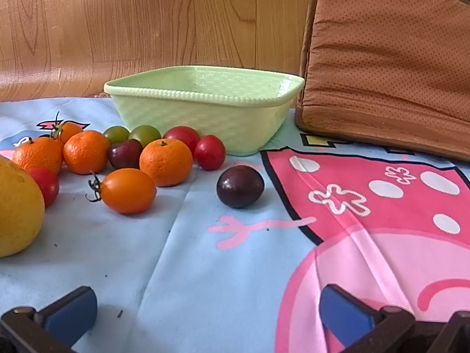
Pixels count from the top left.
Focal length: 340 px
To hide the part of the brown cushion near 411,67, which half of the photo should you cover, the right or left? Right
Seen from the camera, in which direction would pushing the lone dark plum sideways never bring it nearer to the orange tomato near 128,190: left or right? Right
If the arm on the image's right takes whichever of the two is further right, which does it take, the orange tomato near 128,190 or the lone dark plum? The lone dark plum
